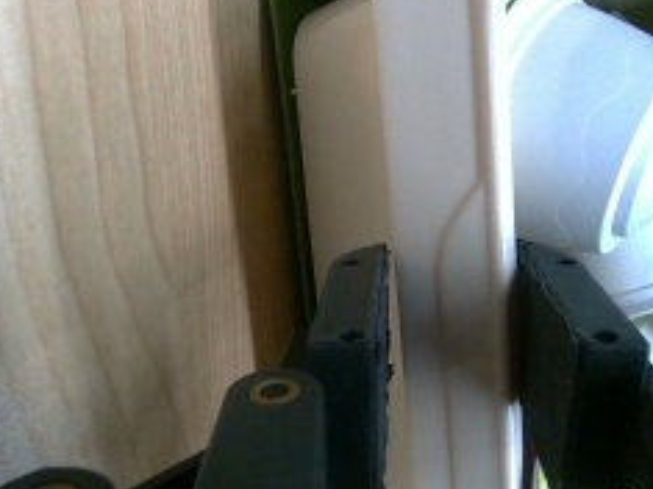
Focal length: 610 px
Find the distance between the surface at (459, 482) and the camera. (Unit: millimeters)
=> Approximately 86 millimeters
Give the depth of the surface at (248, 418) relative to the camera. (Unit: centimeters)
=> Approximately 6.3 centimeters
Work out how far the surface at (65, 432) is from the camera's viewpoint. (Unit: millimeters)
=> Approximately 98 millimeters
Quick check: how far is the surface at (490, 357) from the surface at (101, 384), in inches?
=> Approximately 2.5 inches
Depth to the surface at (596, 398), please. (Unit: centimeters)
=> Approximately 6.6 centimeters
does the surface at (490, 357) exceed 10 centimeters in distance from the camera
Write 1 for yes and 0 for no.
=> 0
